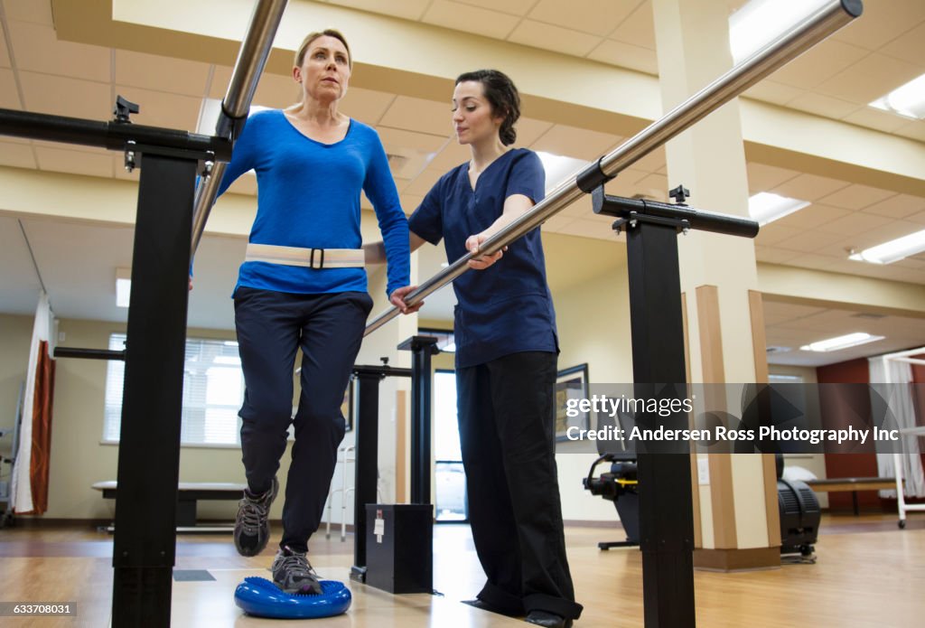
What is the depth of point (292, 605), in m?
1.57
